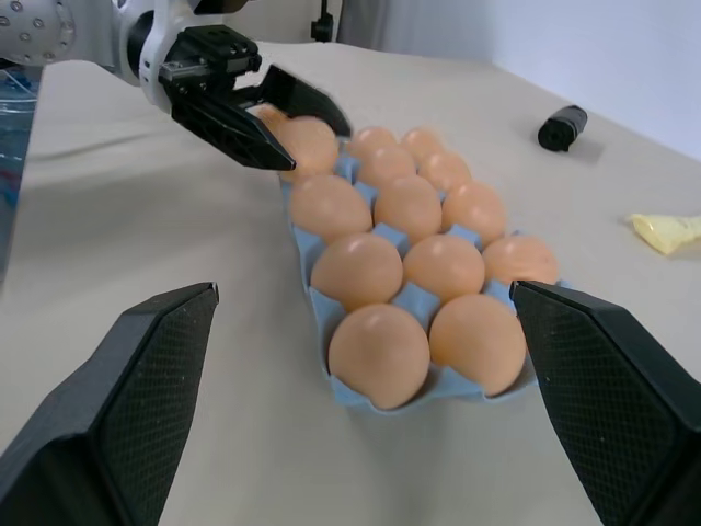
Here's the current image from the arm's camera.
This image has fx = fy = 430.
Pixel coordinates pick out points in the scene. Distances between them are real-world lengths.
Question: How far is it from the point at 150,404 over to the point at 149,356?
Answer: ~0.7 cm

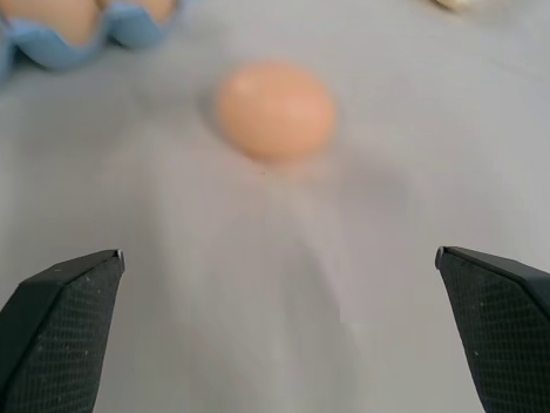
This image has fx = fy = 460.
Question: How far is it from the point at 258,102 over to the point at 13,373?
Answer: ~14.4 cm

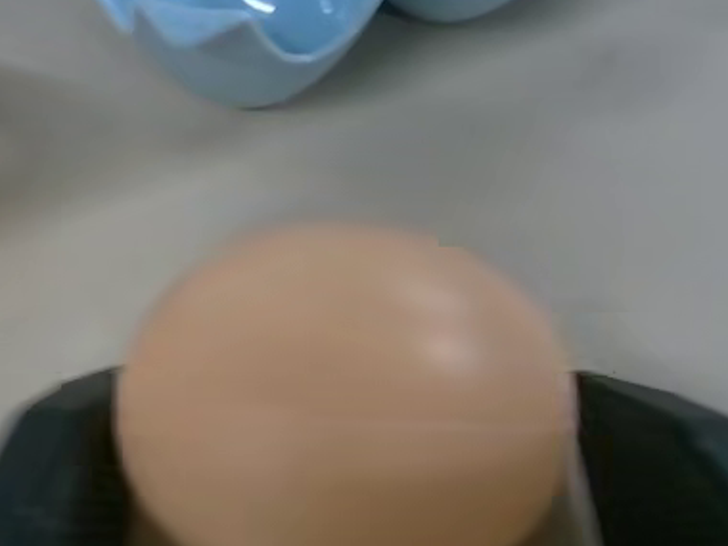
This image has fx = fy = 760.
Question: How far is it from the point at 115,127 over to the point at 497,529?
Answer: ~9.8 cm

